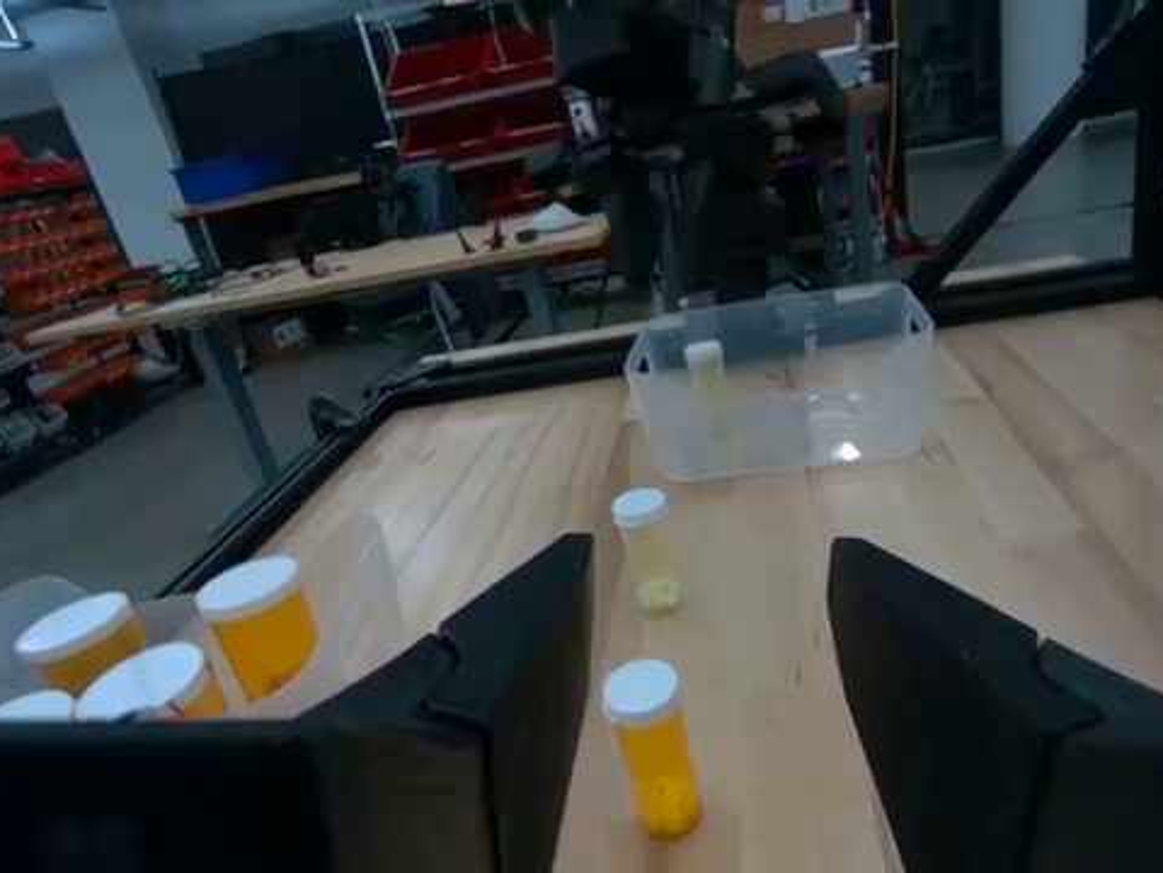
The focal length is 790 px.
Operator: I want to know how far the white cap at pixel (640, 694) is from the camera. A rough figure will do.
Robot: Somewhere near 261 millimetres.
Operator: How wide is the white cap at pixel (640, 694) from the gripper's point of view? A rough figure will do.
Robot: Close to 25 millimetres.
